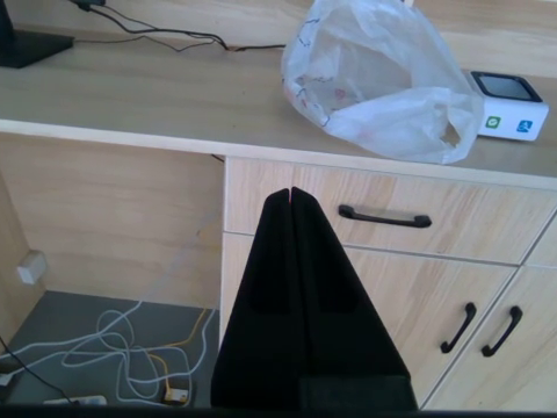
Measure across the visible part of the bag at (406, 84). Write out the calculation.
Physical span: about 27.3 cm
Edge pixels: (293, 38), (481, 115)
Span in the image = sqrt((481 - 293)^2 + (115 - 38)^2) = 203 px
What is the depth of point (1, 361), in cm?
127.4
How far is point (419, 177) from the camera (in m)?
0.519
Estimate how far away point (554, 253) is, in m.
0.576
